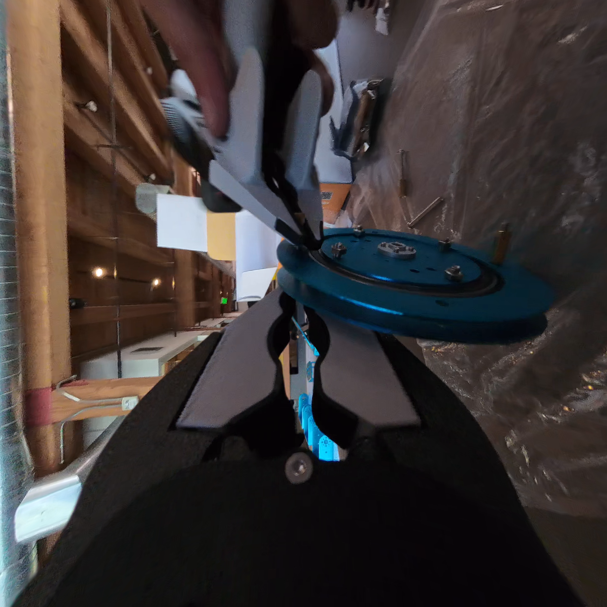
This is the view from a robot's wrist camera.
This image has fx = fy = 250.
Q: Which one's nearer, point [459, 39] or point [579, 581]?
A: point [579, 581]
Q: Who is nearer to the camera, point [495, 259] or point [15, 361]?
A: point [495, 259]
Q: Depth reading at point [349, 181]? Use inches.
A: 13.3 inches
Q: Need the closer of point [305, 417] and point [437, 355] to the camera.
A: point [437, 355]
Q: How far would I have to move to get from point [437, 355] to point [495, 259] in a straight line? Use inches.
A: 3.4 inches
